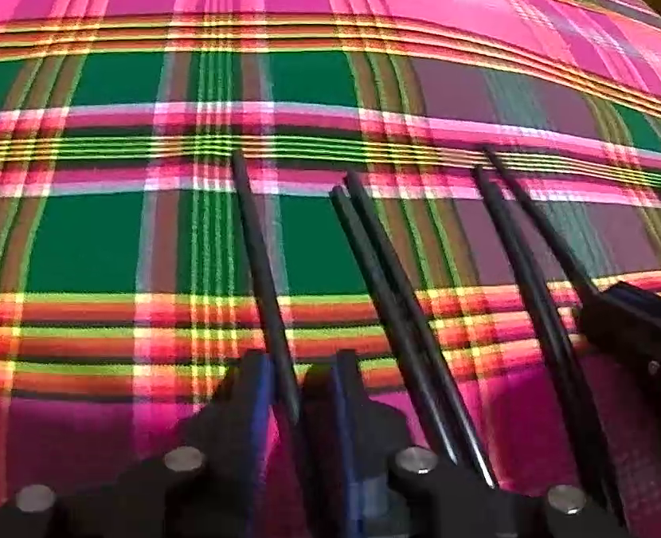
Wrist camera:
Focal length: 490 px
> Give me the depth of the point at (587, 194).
19.6 centimetres
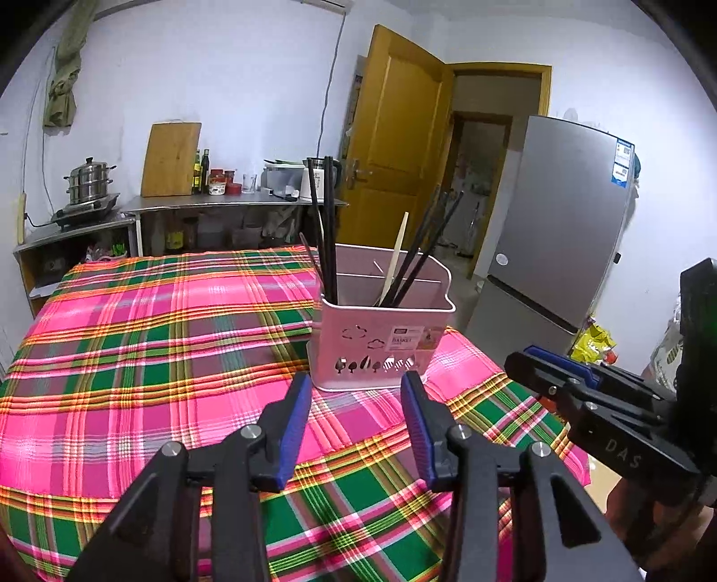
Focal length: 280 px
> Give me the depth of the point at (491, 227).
267.5 centimetres
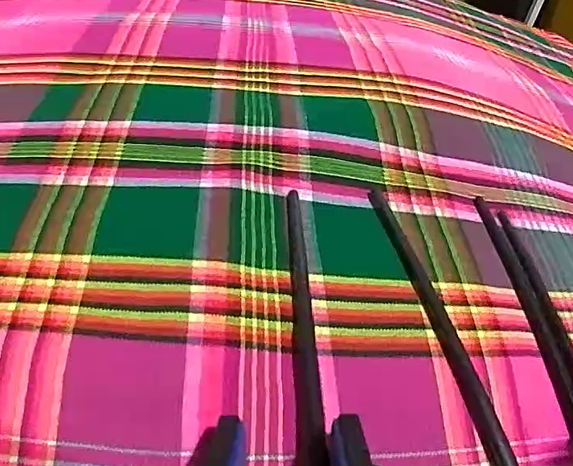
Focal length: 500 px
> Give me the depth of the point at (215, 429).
10.8 centimetres
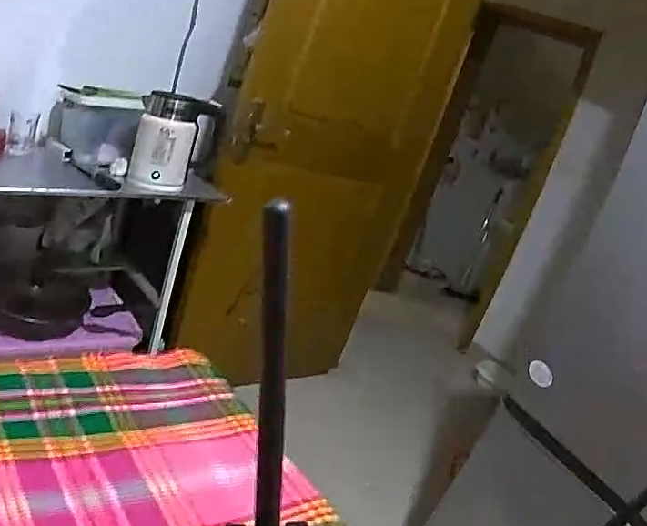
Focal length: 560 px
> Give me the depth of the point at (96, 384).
57.2 centimetres
